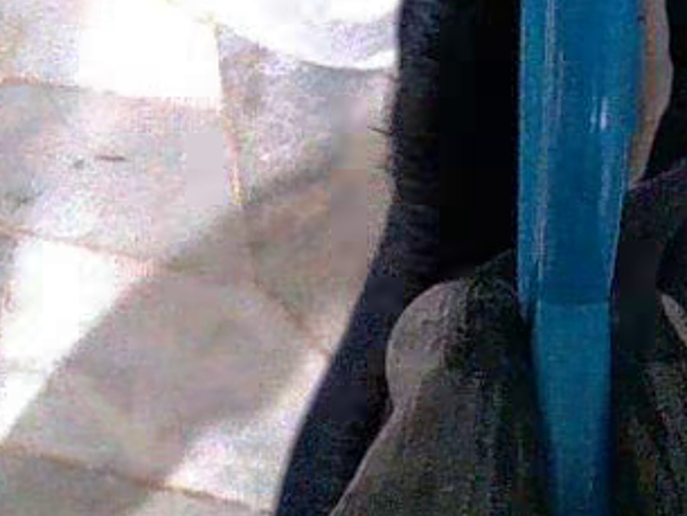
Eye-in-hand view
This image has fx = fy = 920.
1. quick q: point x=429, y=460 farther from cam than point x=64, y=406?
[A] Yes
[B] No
B
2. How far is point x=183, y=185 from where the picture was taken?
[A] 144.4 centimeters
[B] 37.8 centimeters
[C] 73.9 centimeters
C
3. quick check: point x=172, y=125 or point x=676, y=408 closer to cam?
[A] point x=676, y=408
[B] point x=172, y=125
A
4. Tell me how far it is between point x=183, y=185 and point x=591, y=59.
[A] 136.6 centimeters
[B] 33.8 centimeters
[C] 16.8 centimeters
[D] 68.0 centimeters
D
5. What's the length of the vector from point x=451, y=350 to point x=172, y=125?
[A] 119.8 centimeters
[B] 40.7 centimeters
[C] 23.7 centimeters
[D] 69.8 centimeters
D
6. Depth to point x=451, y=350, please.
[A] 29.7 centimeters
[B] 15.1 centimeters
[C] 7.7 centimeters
C
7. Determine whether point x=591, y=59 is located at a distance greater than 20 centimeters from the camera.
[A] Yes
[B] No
B
